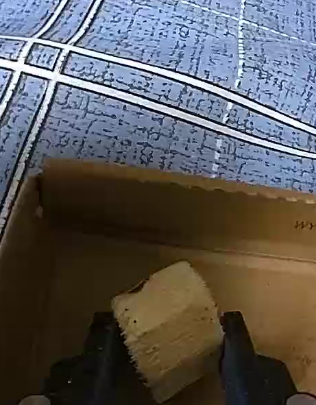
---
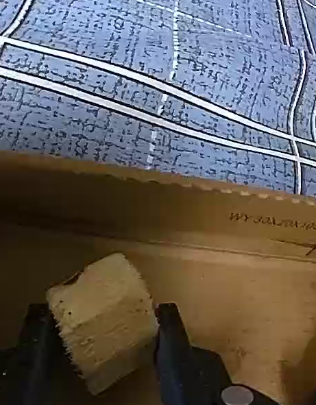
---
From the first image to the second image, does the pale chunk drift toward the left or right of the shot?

left

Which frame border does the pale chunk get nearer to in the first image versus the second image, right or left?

right

